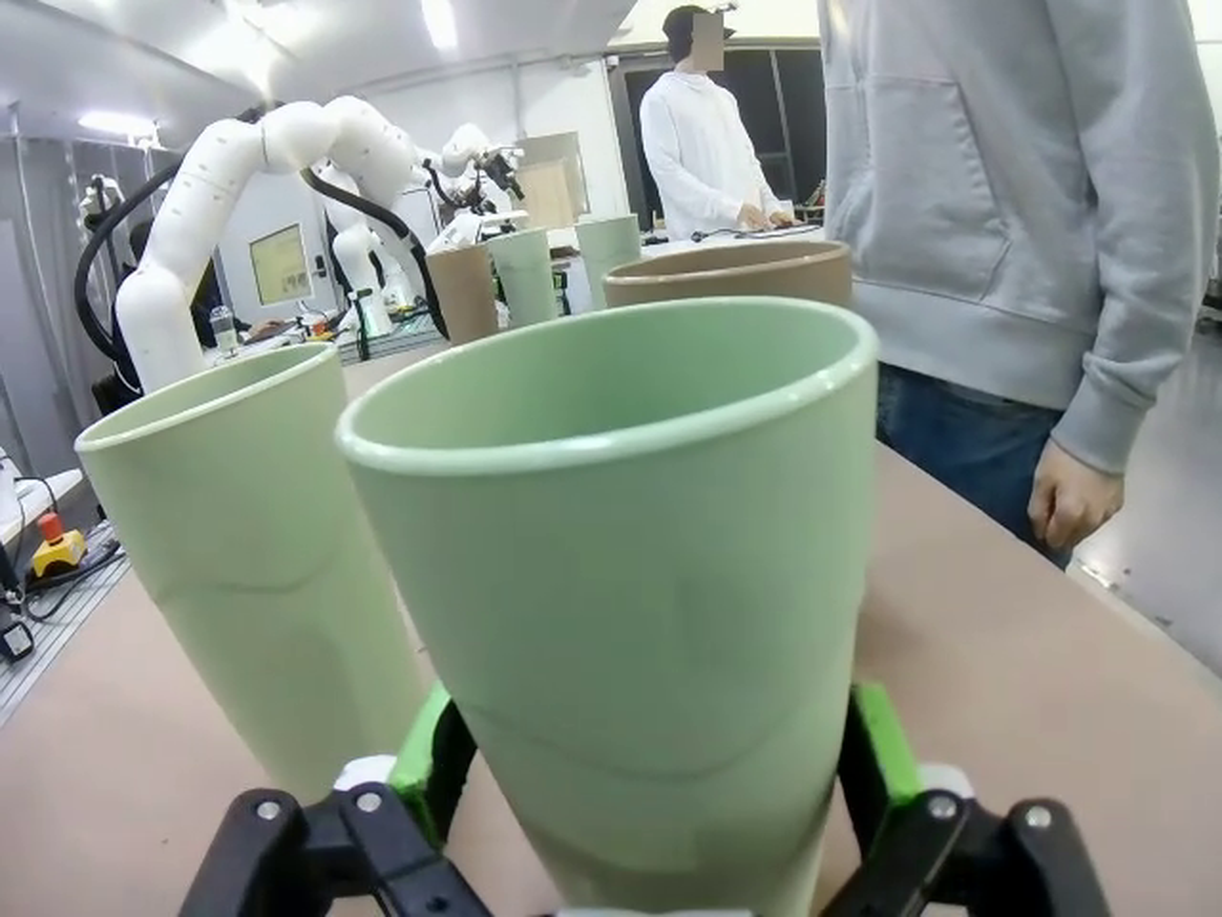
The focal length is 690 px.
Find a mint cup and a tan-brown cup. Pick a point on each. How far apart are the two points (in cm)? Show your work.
Mint cup: at (625, 539), depth: about 6.9 cm
Tan-brown cup: at (461, 272), depth: about 87.4 cm
Difference across the image: about 34.6 cm
Depth difference = 87.4 - 6.9 = 80.5 cm
Straight-line distance = sqrt(difference across the image^2 + depth difference^2) = sqrt(34.6^2 + 80.5^2) = 87.6 cm
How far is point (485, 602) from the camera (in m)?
0.076
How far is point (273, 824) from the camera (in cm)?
7.9
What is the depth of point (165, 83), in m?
3.357
